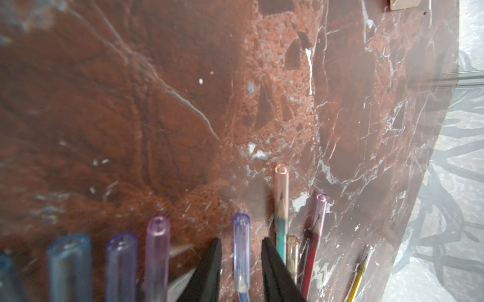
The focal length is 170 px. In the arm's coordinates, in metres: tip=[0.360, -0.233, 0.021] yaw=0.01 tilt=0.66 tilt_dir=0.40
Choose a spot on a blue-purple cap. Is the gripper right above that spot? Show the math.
Blue-purple cap: pixel (241, 229)
Going straight down, the gripper lands at: (233, 238)
Gap right in the picture ≈ 0.005 m
Gap up in the picture ≈ 0.005 m
Picture right, in the arm's axes = (cos(yaw), sin(yaw)) = (cos(0.01), sin(0.01)) = (1.000, 0.010)
Picture up, in the arm's axes = (-sin(yaw), cos(yaw)) = (-0.010, 1.000)
Move = gap right × picture right + gap up × picture up = 0.005 × (1.000, 0.010) + 0.005 × (-0.010, 1.000) = (0.005, 0.005) m
Goal = tip + move = (0.360, -0.233) + (0.005, 0.005) = (0.365, -0.228) m
Distance to move = √(0.005² + 0.005²) = 0.007 m
Lined up (within 0.02 m)? 0.007 < 0.02, so yes
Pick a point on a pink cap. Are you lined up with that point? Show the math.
Pink cap: pixel (281, 183)
Going straight down, the gripper lands at: (233, 238)
Gap right in the picture ≈ 0.036 m
Gap up in the picture ≈ 0.026 m
Picture right, in the arm's axes = (cos(yaw), sin(yaw)) = (cos(0.01), sin(0.01)) = (1.000, 0.010)
Picture up, in the arm's axes = (-sin(yaw), cos(yaw)) = (-0.010, 1.000)
Move = gap right × picture right + gap up × picture up = 0.036 × (1.000, 0.010) + 0.026 × (-0.010, 1.000) = (0.036, 0.026) m
Goal = tip + move = (0.360, -0.233) + (0.036, 0.026) = (0.396, -0.207) m
Distance to move = √(0.036² + 0.026²) = 0.044 m
Lined up (within 0.02 m)? 0.044 ≥ 0.02, so no
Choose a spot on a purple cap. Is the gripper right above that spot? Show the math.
Purple cap: pixel (320, 212)
Going straight down, the gripper lands at: (233, 238)
Gap right in the picture ≈ 0.086 m
Gap up in the picture ≈ -0.011 m (measured parallel to the ground, though from here the point appears above the landing spot)
Picture right, in the arm's axes = (cos(yaw), sin(yaw)) = (cos(0.01), sin(0.01)) = (1.000, 0.010)
Picture up, in the arm's axes = (-sin(yaw), cos(yaw)) = (-0.010, 1.000)
Move = gap right × picture right + gap up × picture up = 0.086 × (1.000, 0.010) + (-0.011) × (-0.010, 1.000) = (0.086, -0.010) m
Goal = tip + move = (0.360, -0.233) + (0.086, -0.010) = (0.446, -0.243) m
Distance to move = √(0.086² + (-0.010)²) = 0.087 m
Lined up (within 0.02 m)? 0.087 ≥ 0.02, so no
